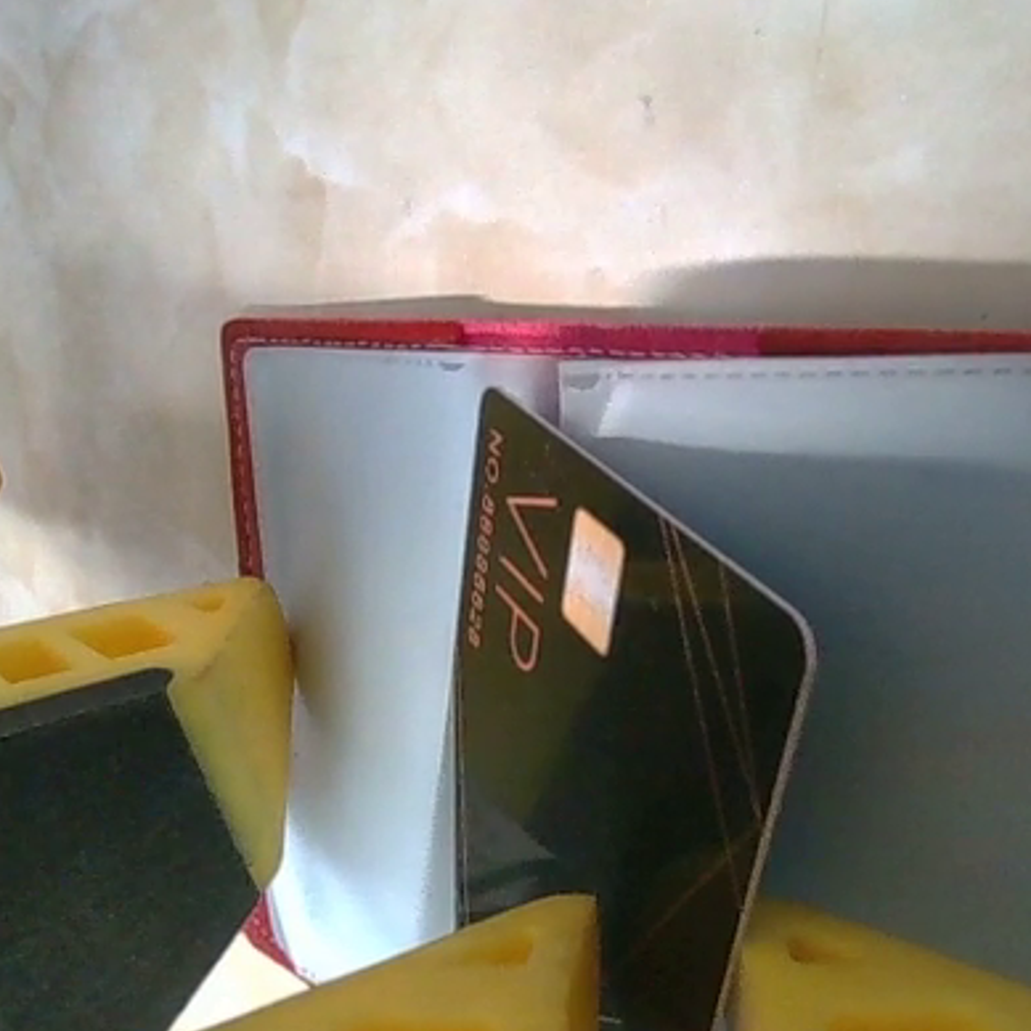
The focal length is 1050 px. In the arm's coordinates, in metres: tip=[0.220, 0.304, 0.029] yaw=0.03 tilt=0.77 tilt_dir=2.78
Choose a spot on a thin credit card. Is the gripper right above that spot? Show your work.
Thin credit card: pixel (634, 674)
Spot straight below the gripper: (661, 946)
Offset right in the picture ≈ -0.002 m
Offset up in the picture ≈ 0.026 m
Picture right, in the arm's axes = (cos(yaw), sin(yaw)) = (cos(0.03), sin(0.03)) = (1.000, 0.030)
Picture up, in the arm's axes = (-sin(yaw), cos(yaw)) = (-0.030, 1.000)
Move = offset right * picture right + offset up * picture up = -0.002 * (1.000, 0.030) + 0.026 * (-0.030, 1.000) = (-0.003, 0.026) m
Goal = tip + move = (0.220, 0.304) + (-0.003, 0.026) = (0.217, 0.330) m
Length of the move = sqrt((-0.003)^2 + 0.026^2) = 0.026 m
Lined up (within 0.02 m)? 0.026 >= 0.02, so no
